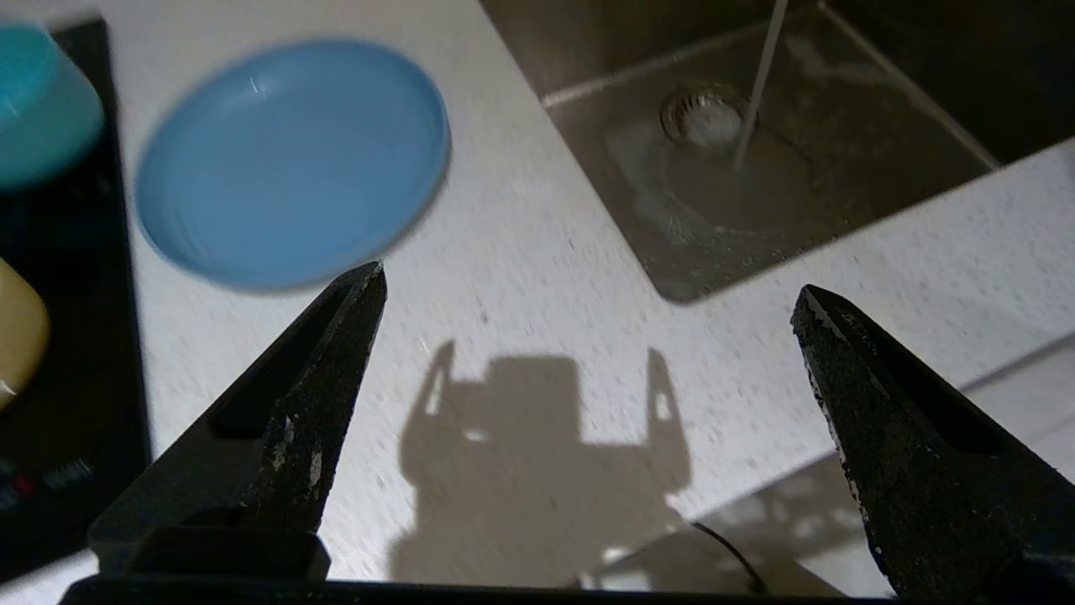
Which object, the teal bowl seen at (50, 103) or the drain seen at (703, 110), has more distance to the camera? the drain
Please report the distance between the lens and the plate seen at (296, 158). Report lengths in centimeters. 37.2 centimeters
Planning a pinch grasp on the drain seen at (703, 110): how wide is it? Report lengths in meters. 0.100 meters
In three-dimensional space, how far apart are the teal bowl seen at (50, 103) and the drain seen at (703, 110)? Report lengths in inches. 24.8 inches
